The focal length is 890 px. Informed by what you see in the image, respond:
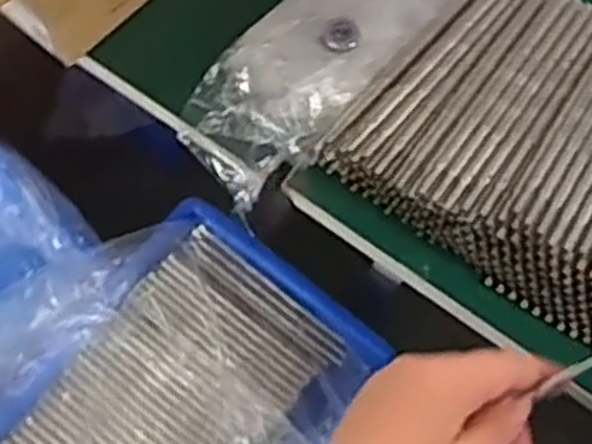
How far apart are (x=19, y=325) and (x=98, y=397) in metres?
0.119

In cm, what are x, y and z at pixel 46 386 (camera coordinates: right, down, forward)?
(-25.6, 16.5, 93.4)

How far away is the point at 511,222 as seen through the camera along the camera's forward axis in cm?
60.8

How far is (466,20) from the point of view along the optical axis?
678 mm

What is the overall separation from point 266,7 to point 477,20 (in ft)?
0.571

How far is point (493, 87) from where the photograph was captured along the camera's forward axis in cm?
64.6

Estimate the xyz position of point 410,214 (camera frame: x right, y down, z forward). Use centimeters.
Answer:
(8.4, -0.7, 65.6)

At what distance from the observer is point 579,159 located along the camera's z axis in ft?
2.023

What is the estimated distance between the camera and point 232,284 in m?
1.000

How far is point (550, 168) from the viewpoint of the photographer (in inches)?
24.21

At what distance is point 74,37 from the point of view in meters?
0.690

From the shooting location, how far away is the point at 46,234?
1.014 metres

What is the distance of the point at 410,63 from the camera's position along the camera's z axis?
66.6 cm

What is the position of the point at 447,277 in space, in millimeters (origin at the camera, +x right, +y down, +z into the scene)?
(112, 39, 665)
